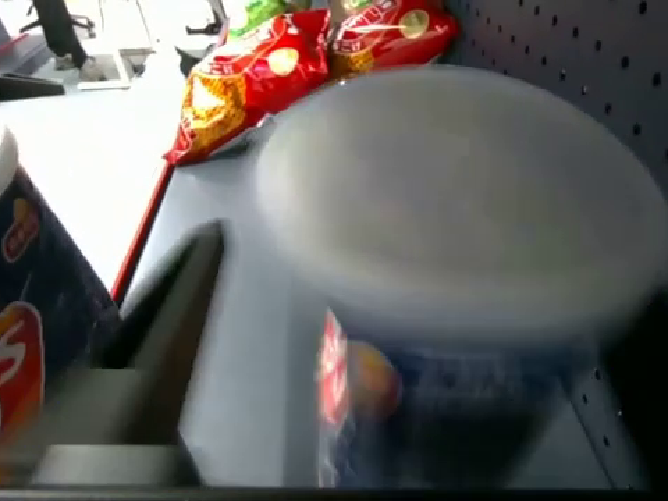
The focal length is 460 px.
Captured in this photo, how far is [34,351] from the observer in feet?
0.35

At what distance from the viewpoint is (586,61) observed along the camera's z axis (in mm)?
249

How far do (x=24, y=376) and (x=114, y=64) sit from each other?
13.615ft

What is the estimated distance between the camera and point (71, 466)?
2.43 inches

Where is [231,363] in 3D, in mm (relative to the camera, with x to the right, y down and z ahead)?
(-67, 74, 302)

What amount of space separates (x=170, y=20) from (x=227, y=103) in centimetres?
359.9

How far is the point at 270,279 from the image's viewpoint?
0.36 meters

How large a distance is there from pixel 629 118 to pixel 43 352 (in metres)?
0.26

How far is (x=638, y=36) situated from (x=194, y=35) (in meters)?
3.82

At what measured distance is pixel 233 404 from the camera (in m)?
0.28

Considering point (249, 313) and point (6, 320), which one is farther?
point (249, 313)

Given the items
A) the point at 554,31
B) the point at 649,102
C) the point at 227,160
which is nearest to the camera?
the point at 649,102

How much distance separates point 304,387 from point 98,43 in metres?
4.09

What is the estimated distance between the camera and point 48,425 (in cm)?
6.8

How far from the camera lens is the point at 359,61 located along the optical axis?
483 mm

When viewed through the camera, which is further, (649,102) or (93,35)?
(93,35)

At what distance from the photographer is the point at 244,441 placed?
0.26 m

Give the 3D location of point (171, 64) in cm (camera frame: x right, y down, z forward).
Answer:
(-121.1, -139.3, 345.0)

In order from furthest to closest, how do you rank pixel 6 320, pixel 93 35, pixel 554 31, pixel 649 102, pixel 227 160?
pixel 93 35, pixel 227 160, pixel 554 31, pixel 649 102, pixel 6 320

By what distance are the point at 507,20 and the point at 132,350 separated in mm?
362

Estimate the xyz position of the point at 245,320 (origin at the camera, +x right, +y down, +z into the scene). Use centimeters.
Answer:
(-6.3, 5.0, 32.8)

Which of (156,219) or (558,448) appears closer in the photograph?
(558,448)

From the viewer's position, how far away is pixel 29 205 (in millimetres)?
101
